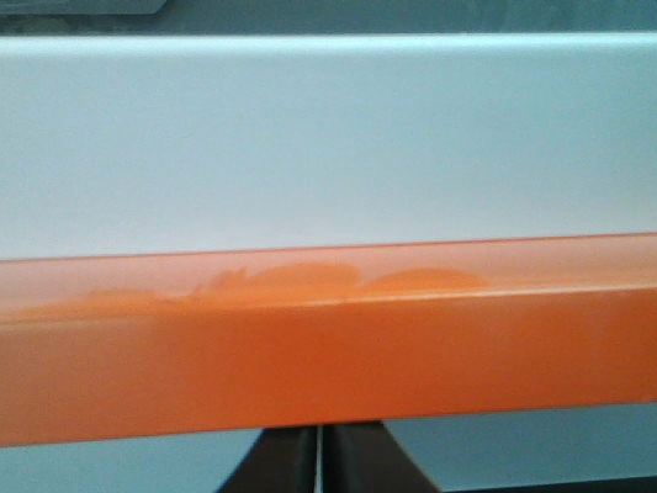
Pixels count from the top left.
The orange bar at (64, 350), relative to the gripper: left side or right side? left
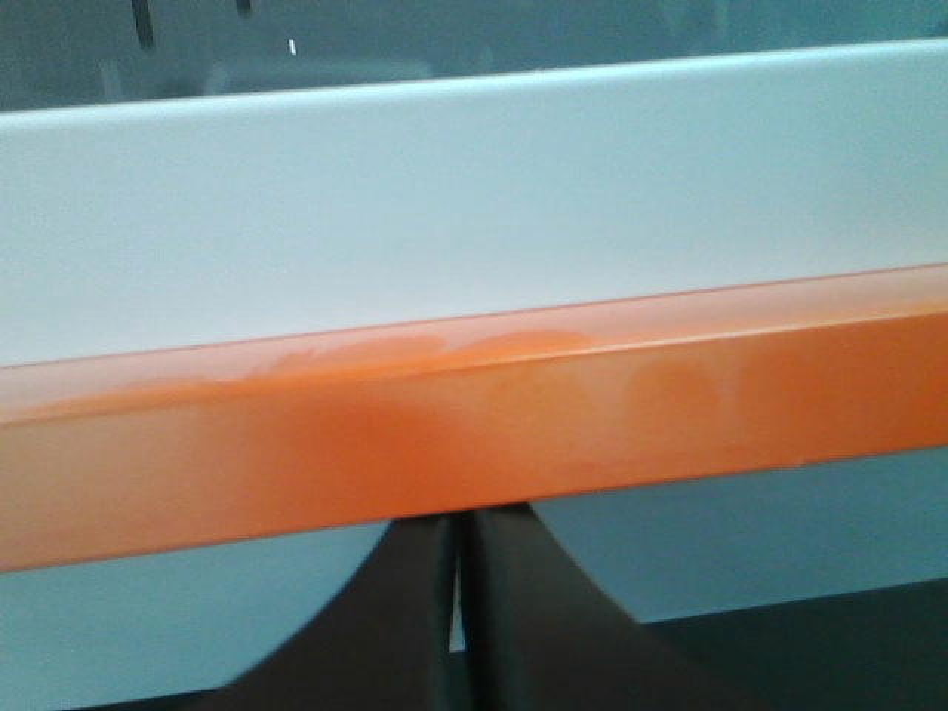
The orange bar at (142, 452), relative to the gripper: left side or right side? left
